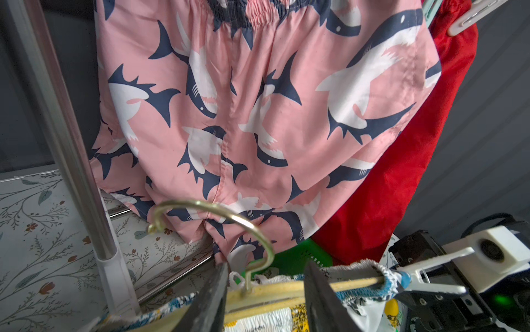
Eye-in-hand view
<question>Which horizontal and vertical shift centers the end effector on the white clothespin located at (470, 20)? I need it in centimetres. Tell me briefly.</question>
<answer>I'd say 21.5 cm to the right and 12.8 cm up.</answer>
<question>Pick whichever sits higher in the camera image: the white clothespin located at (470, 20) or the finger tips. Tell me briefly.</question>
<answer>In the camera image, the white clothespin located at (470, 20) appears higher than the finger tips.</answer>
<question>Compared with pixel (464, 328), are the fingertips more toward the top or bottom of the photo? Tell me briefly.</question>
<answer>The fingertips are closer to the top edge than pixel (464, 328).</answer>
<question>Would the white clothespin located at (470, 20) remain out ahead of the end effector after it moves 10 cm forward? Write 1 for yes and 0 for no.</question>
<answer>1</answer>
